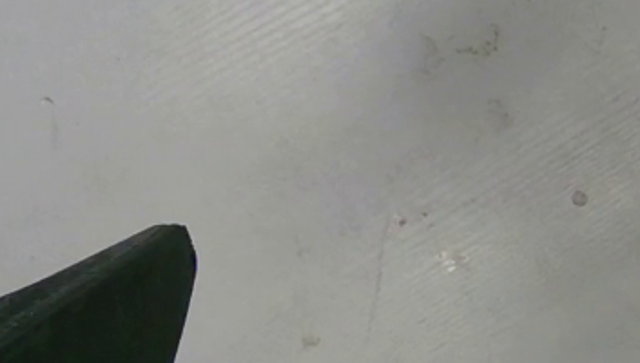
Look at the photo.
depth of the point at column 247, row 138
(in cm) Round it. Format: JSON
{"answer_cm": 34}
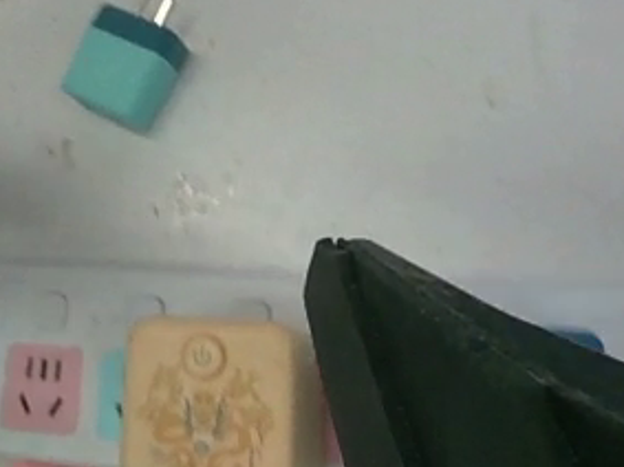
depth of the point at column 203, row 194
(in cm) Round it. Format: JSON
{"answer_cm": 42}
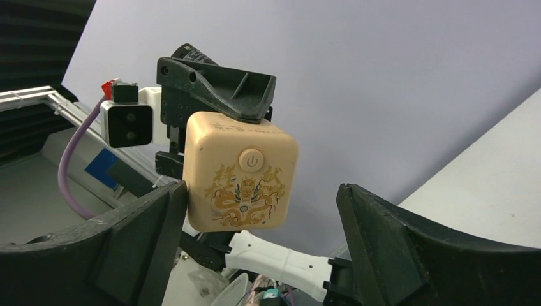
depth of the point at column 18, row 149
(in cm) Round it. Format: JSON
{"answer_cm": 310}
